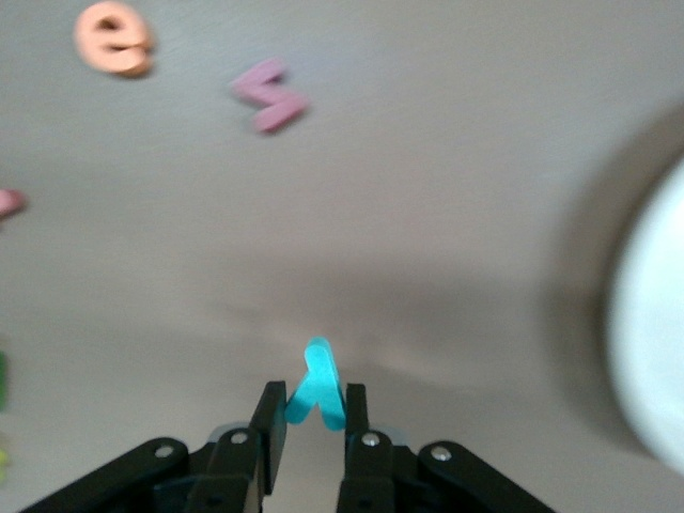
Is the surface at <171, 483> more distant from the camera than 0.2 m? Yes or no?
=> no
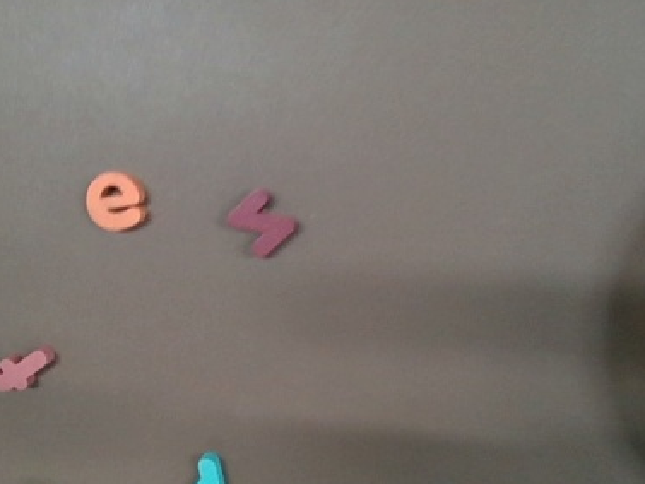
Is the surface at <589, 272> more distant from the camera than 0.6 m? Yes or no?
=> no
